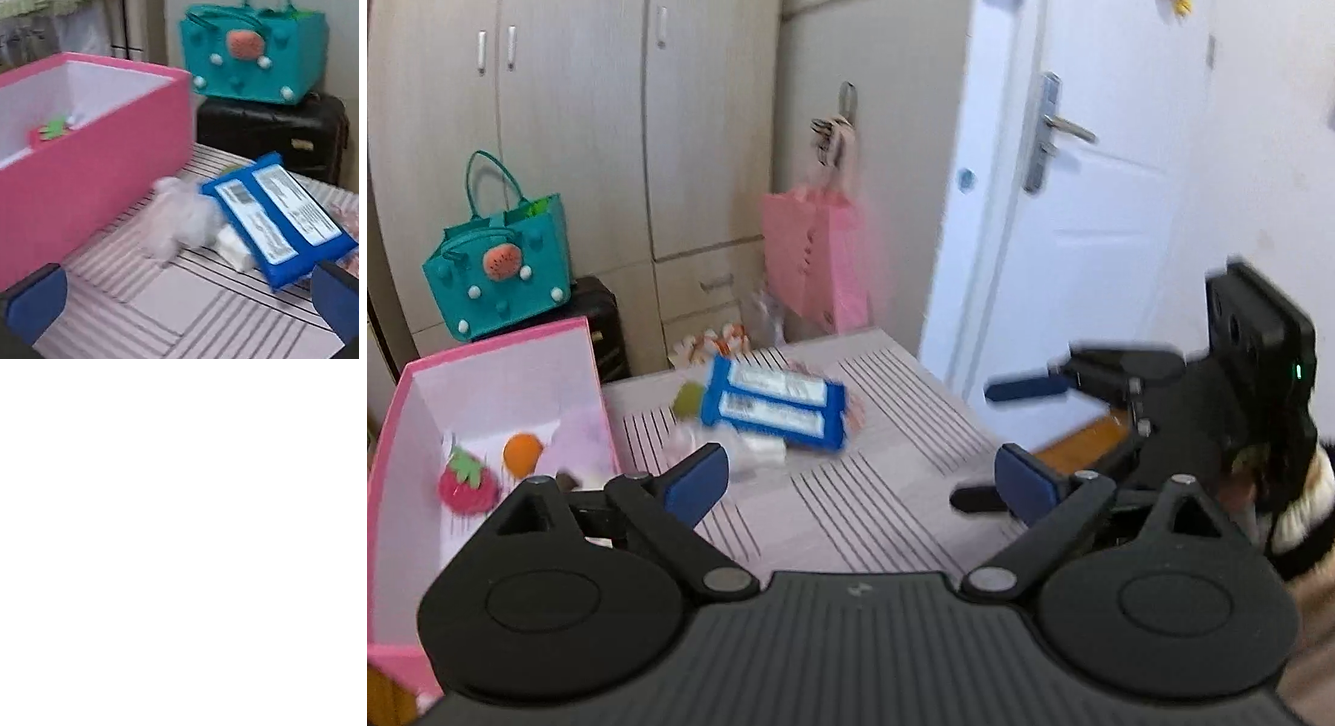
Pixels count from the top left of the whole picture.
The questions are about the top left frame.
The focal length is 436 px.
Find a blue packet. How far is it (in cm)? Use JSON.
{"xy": [277, 219], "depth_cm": 34.0}
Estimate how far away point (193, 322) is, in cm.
30.3
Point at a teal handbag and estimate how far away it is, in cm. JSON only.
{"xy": [254, 53], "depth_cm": 93.6}
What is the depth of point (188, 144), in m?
0.50
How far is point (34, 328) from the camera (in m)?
0.10
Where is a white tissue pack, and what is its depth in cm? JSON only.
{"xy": [236, 251], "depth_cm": 34.7}
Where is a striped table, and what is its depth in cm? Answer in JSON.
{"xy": [193, 326], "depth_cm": 29.9}
